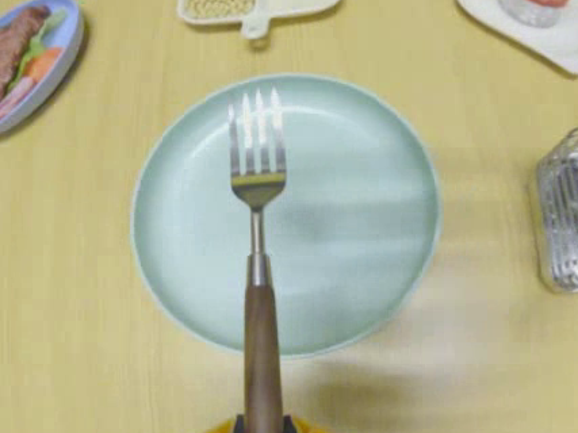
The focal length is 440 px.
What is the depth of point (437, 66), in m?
0.306
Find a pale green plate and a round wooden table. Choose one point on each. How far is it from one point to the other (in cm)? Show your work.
Pale green plate: at (352, 223), depth ~ 27.5 cm
Round wooden table: at (12, 318), depth ~ 29.6 cm
Offset across the image ~ 27.5 cm
Depth offset = 29.6 - 27.5 = 2.1 cm
Straight-line distance = sqrt(offset across the image**2 + depth offset**2) = sqrt(27.5**2 + 2.1**2) = 27.6 cm
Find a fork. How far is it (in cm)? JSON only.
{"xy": [259, 278], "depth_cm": 15.5}
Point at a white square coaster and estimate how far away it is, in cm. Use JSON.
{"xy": [535, 23], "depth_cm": 29.3}
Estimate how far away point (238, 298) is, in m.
0.271
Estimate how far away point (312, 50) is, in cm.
32.6
